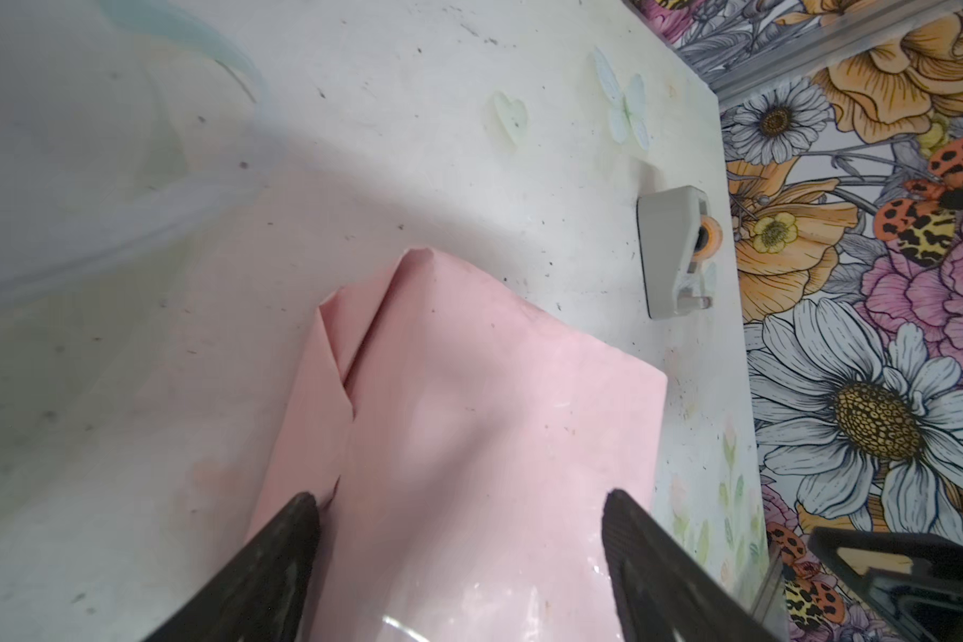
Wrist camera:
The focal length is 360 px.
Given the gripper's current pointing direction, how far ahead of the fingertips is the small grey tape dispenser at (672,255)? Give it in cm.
approximately 26.6 cm

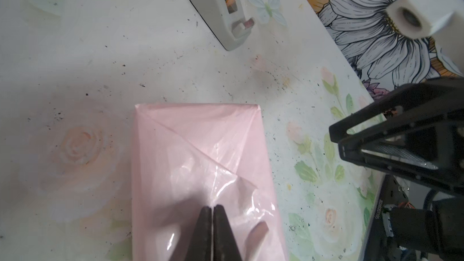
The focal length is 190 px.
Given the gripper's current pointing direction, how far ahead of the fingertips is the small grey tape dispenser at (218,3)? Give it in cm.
approximately 25.7 cm

